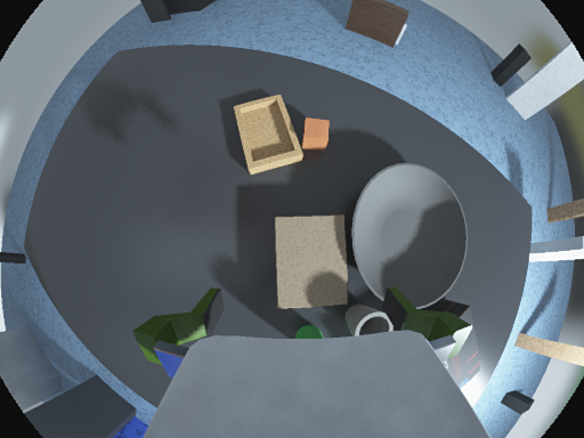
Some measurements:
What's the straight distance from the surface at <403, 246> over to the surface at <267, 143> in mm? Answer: 242 millimeters
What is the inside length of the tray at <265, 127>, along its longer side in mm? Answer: 95 millimeters
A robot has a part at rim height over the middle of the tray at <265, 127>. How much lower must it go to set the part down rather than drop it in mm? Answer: 12 millimeters
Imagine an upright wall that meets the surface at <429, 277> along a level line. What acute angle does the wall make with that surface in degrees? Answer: 52 degrees
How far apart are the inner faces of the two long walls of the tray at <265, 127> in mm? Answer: 57 millimeters
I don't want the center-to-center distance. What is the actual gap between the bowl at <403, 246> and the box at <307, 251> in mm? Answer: 9 millimeters
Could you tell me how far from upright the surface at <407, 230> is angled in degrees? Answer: 90 degrees
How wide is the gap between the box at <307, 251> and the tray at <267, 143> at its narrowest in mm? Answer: 72 millimeters
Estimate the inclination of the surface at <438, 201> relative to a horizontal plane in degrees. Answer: 44 degrees
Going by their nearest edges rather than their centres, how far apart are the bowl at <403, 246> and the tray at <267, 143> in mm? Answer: 91 millimeters
